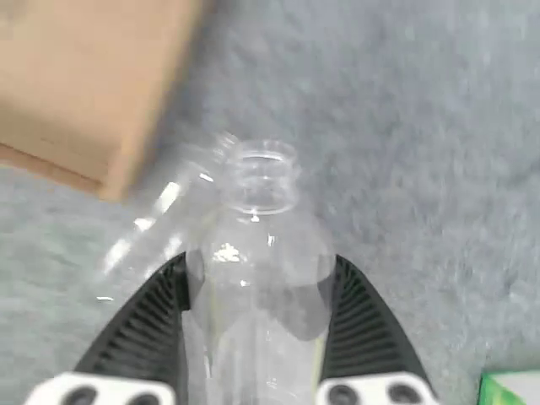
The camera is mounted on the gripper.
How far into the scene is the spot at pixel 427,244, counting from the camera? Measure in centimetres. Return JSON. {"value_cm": 27.1}
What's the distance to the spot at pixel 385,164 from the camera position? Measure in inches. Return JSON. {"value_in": 10.2}
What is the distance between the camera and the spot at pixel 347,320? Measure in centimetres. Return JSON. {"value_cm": 10.1}
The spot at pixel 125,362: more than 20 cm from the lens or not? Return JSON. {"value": false}
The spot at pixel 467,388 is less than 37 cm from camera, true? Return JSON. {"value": true}
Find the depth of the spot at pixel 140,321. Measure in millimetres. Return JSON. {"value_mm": 97}
